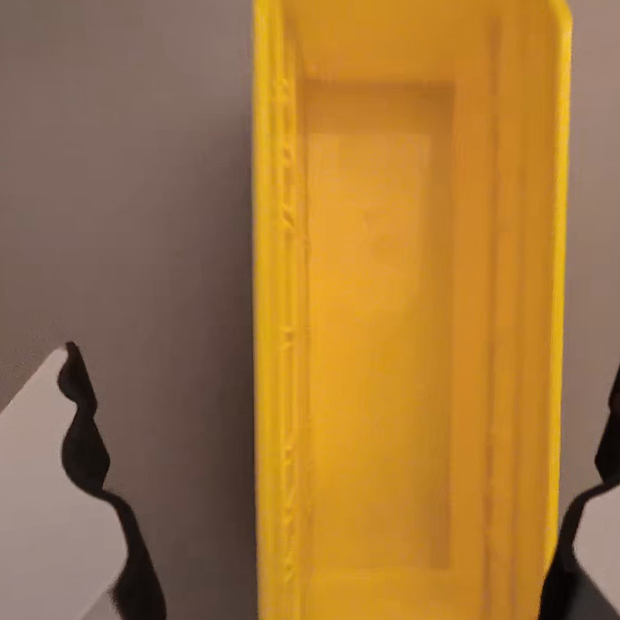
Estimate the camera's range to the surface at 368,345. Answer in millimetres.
roughly 275 millimetres

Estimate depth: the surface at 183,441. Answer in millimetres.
roughly 277 millimetres

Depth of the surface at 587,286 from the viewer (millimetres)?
roughly 274 millimetres

